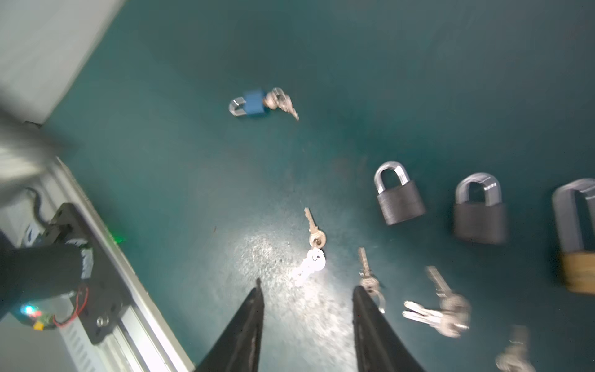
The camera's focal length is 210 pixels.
<question>Listing the silver key located at (370, 279) and the black padlock located at (480, 219) by position from left to right, someone accidentally reversed the order. Which ended up first, the silver key located at (370, 279) or the black padlock located at (480, 219)?</question>
<answer>the black padlock</answer>
<question>To grab the silver key located at (370, 279), should the gripper head left or right in the camera's view?</question>
<answer>right</answer>
<question>Discarding the one that sits lower in the picture, which of the black padlock located at (480, 219) or the silver key located at (370, 279) is kept?</question>
<answer>the black padlock</answer>
<question>From the wrist camera's view, if the gripper slides right, is it moving toward or away from the black padlock located at (480, 219)?</question>
<answer>toward</answer>
<question>If this photo were rotated 180 degrees, which would then sit nearer the top edge, the silver key located at (370, 279) or the black padlock located at (480, 219)?</question>
<answer>the silver key</answer>
